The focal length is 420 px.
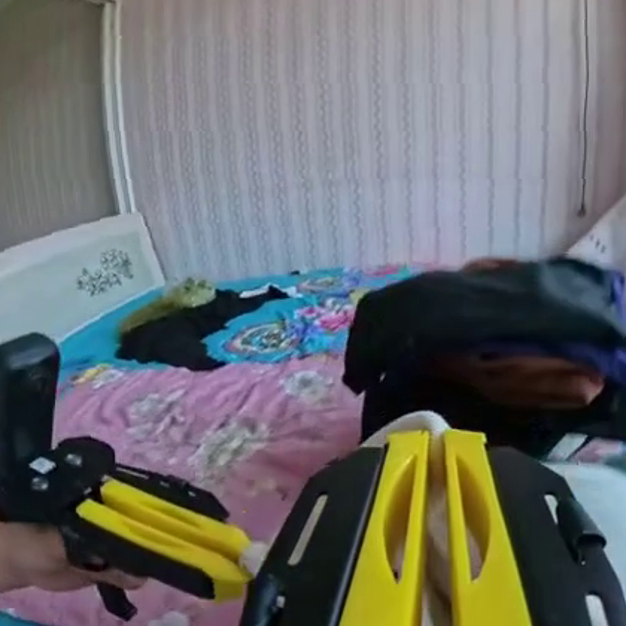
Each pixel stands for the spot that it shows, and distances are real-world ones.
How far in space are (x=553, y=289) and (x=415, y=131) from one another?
181.5cm

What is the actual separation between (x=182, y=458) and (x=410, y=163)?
174.3 centimetres

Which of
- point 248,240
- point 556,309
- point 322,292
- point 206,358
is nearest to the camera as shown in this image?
point 556,309

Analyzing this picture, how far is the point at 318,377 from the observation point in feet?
3.433

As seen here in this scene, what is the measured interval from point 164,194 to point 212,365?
162.2 cm

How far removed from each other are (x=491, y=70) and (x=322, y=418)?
1.842 m

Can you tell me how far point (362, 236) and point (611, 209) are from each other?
123.9cm

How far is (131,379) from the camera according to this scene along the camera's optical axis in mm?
1299

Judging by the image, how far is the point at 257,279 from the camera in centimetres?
235.4

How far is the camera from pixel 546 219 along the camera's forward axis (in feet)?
6.214

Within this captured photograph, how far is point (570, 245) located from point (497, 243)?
0.377m

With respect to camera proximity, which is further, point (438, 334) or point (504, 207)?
point (504, 207)

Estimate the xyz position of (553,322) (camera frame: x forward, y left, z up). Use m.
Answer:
(0.379, -0.237, 0.000)

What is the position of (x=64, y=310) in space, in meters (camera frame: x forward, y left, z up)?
(1.941, 1.199, 0.075)

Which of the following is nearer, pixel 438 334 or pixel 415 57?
pixel 438 334

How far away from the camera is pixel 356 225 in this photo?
221.6cm

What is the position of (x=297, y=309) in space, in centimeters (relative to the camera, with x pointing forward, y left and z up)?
(168.4, 6.2, 1.6)

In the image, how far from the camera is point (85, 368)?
1525 millimetres

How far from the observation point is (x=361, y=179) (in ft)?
7.019

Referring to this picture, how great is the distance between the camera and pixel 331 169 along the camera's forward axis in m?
2.171

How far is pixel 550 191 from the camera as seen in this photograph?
1.847 metres

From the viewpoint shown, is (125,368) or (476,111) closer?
(125,368)

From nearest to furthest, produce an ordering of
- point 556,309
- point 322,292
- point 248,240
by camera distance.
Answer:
point 556,309 < point 322,292 < point 248,240
